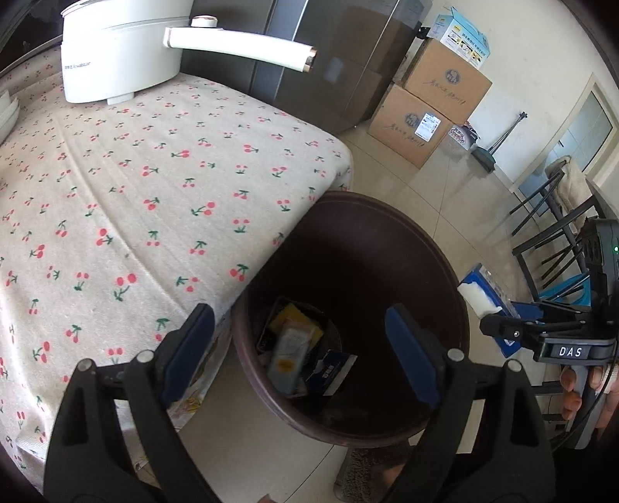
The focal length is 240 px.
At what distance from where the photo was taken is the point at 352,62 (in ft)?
1.678

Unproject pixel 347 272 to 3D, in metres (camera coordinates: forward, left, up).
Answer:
(0.367, -0.075, -0.046)

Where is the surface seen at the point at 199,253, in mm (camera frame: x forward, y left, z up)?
(137, 61, -6)

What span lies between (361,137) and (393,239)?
2.785 feet

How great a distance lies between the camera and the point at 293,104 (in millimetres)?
468

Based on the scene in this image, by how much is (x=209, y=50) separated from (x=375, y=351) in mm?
528

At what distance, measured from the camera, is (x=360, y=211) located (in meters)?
0.277

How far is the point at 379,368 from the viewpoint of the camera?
0.325 meters

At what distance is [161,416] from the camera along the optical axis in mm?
43

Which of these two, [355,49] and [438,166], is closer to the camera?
[355,49]

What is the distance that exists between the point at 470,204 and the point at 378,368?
1196 millimetres

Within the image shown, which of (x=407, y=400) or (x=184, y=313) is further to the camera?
(x=407, y=400)

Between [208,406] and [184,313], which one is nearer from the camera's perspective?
[184,313]

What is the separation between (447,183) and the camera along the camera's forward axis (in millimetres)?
1085

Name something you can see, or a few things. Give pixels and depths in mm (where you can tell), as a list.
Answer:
- cherry-print cloth (135, 201): 144 mm
- white pot (120, 47)
- dark brown trash bin (434, 249): 265 mm
- milk carton (288, 354): 339 mm
- chair (557, 232)

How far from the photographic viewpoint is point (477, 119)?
160.4 centimetres

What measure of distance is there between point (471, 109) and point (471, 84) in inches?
4.76

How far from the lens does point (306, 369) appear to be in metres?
0.403
